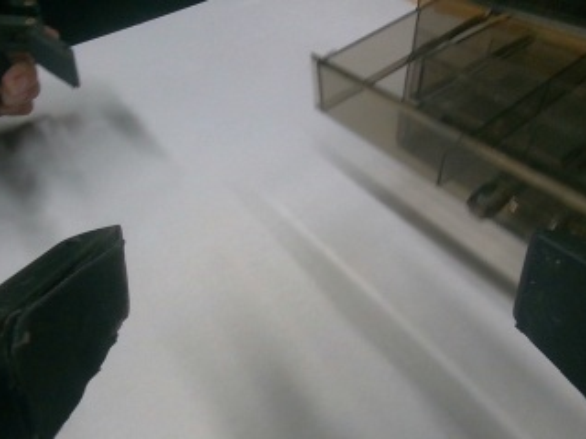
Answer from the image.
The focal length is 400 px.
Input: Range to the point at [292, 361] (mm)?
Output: approximately 188 millimetres
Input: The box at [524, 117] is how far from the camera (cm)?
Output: approximately 18.6 centimetres
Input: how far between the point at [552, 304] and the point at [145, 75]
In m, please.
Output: approximately 0.399 metres
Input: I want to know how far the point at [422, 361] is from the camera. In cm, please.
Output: approximately 18.4 centimetres
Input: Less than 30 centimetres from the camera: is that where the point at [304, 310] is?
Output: yes
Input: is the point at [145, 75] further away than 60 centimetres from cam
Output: no
